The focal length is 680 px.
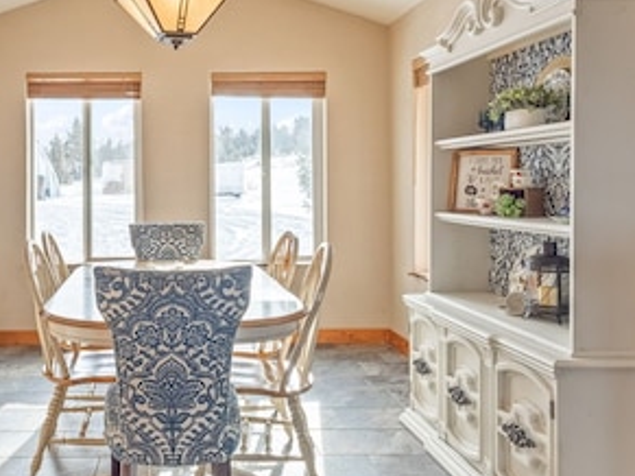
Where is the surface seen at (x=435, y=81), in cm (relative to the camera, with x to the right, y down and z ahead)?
(55, -77, 347)

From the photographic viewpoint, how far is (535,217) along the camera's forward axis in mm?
3012

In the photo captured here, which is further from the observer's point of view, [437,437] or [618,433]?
[437,437]

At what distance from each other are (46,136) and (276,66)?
1.82 m

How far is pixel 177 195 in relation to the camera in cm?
500

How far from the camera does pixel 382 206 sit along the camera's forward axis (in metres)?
5.34

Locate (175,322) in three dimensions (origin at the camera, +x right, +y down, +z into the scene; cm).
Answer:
(-42, 25, 199)

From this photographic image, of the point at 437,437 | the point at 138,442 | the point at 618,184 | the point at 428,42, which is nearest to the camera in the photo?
the point at 138,442

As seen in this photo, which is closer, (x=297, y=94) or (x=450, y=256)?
(x=450, y=256)

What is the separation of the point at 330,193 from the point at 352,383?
1538 millimetres

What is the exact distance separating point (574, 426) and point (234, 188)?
126 inches

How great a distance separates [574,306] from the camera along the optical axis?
2.43 m

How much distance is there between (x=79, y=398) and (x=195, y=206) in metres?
1.97

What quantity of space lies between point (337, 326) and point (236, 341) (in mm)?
3094

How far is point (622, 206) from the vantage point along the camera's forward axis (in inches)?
96.0

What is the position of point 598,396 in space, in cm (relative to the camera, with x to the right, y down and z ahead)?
(85, 49, 242)

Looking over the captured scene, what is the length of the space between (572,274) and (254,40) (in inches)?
130

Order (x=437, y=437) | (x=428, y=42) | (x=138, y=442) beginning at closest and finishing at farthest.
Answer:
(x=138, y=442) → (x=437, y=437) → (x=428, y=42)

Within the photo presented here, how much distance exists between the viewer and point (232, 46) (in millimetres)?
4993

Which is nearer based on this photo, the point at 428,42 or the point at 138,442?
the point at 138,442

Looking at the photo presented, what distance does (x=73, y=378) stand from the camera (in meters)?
2.66

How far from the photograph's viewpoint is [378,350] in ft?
17.0

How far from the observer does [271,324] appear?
243 cm
